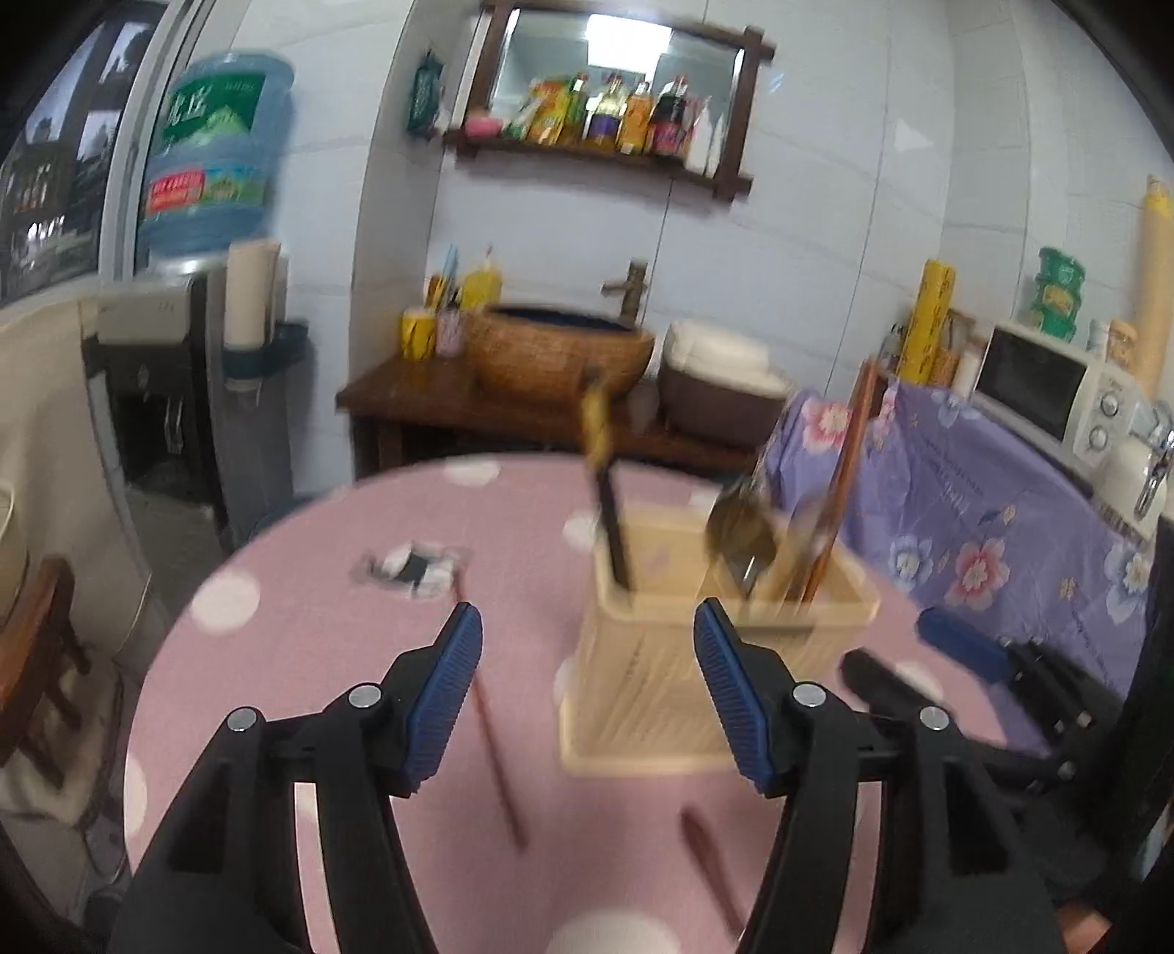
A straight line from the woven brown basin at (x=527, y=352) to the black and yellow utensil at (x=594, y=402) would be 60 cm long.
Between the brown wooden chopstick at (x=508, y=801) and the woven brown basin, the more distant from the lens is the woven brown basin.
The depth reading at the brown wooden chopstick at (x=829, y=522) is 23 cm.
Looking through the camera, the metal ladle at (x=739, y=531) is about 21 cm away.
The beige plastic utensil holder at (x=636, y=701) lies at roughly 21 cm from the camera.
